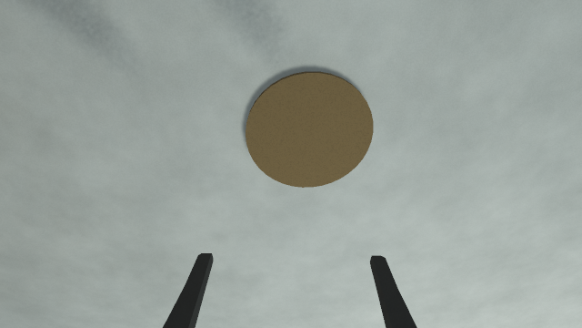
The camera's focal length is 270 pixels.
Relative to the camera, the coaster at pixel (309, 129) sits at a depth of 196 millimeters.
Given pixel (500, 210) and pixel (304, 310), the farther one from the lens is pixel (304, 310).
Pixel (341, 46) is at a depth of 169 millimeters.
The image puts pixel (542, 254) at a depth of 299 millimeters.
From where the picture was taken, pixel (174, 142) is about 202 millimeters away.
